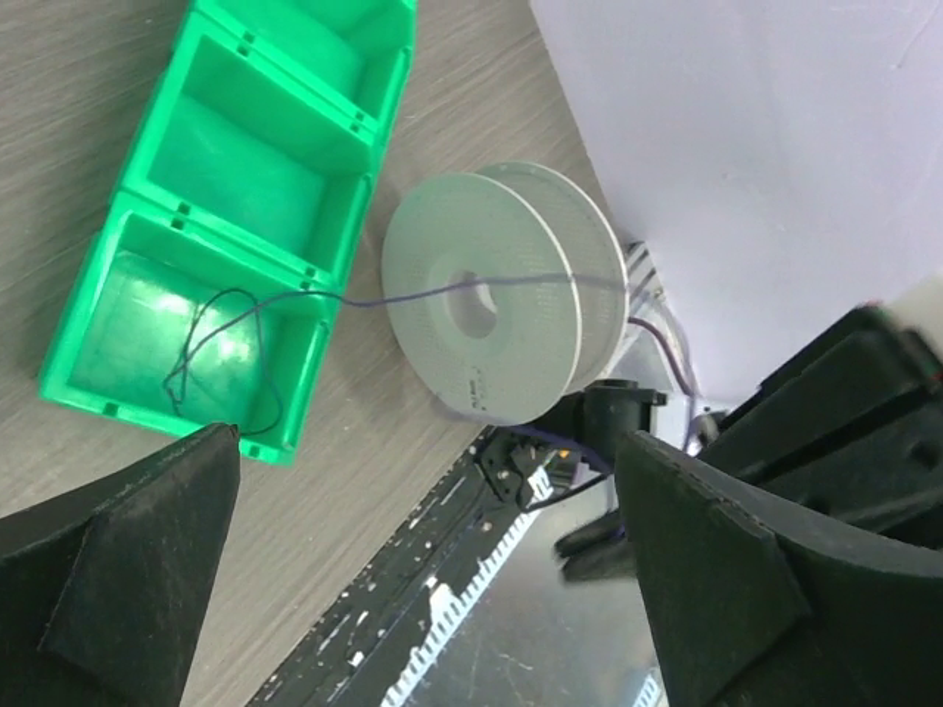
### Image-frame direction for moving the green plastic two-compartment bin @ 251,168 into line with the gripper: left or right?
Right

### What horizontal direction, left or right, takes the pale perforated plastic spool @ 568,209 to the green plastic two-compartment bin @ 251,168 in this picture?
Left

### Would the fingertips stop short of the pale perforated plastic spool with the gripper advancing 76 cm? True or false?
False

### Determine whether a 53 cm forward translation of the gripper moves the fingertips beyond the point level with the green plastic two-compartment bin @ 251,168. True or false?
True

